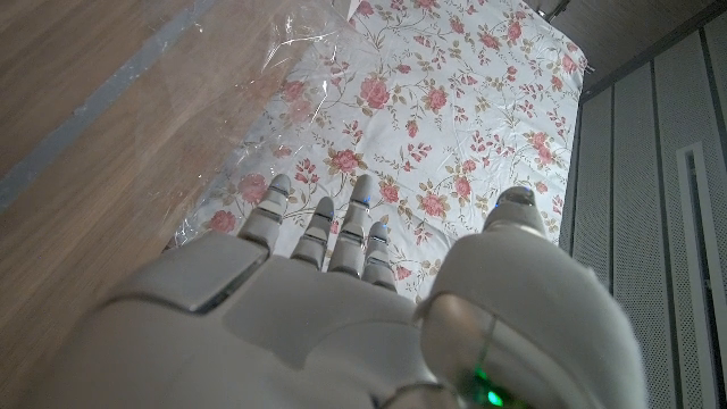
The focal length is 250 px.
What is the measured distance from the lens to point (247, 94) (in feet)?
1.515

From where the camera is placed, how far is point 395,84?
27.14 inches

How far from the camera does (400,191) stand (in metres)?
0.626

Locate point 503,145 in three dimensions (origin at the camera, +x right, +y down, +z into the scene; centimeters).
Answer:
(39.9, -18.4, 74.5)

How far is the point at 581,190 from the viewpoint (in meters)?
1.494

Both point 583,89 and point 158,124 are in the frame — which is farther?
point 583,89

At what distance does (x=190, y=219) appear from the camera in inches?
18.60

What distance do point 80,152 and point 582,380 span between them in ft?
1.177

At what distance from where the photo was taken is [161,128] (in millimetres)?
307

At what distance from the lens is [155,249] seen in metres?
0.408

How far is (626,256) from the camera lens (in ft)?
3.746

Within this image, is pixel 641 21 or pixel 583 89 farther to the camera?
pixel 583 89

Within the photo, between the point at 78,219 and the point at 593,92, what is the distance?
2.522 metres

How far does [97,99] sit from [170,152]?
0.123 meters

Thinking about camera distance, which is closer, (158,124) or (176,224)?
(158,124)

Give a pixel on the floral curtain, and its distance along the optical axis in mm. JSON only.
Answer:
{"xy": [432, 102], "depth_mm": 709}

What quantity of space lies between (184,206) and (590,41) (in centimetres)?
228.0

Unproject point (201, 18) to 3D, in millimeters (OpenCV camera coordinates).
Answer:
(-190, -205, 287)
